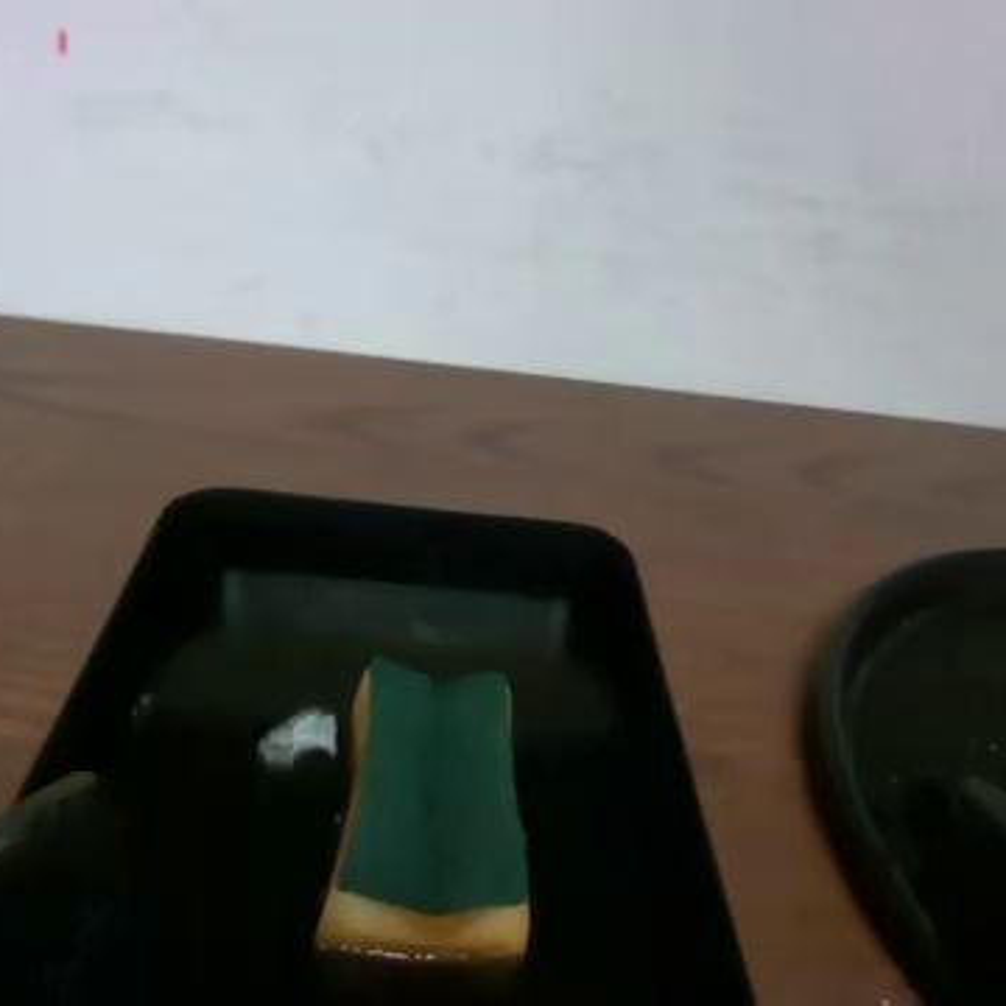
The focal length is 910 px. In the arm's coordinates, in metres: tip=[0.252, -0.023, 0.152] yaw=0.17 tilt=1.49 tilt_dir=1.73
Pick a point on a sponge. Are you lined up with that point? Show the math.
Sponge: at (426, 904)
Where the gripper would land if it went straight down: below the image
Error right in the image: about -0.003 m
Error up in the image: about 0.088 m
Image right, in the arm's axes = (cos(yaw), sin(yaw)) = (cos(0.17), sin(0.17)) = (0.986, 0.169)
Image up, in the arm's axes = (-sin(yaw), cos(yaw)) = (-0.169, 0.986)
Move = error right * image right + error up * image up = -0.003 * (0.986, 0.169) + 0.088 * (-0.169, 0.986) = (-0.018, 0.086) m
Target = tip + move = (0.252, -0.023) + (-0.018, 0.086) = (0.234, 0.063) m
Distance to move = sqrt((-0.018)^2 + 0.086^2) = 0.088 m
Lined up (within 0.02 m)? 0.088 >= 0.02, so no
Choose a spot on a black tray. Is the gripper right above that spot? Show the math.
Black tray: at (289, 585)
Where the gripper would land if it went straight down: below the image
Error right in the image: about -0.073 m
Error up in the image: about 0.242 m
Image right, in the arm's axes = (cos(yaw), sin(yaw)) = (cos(0.17), sin(0.17)) = (0.986, 0.169)
Image up, in the arm's axes = (-sin(yaw), cos(yaw)) = (-0.169, 0.986)
Move = error right * image right + error up * image up = -0.073 * (0.986, 0.169) + 0.242 * (-0.169, 0.986) = (-0.113, 0.226) m
Target = tip + move = (0.252, -0.023) + (-0.113, 0.226) = (0.139, 0.203) m
Distance to move = sqrt((-0.113)^2 + 0.226^2) = 0.253 m
Lined up (within 0.02 m)? 0.253 >= 0.02, so no
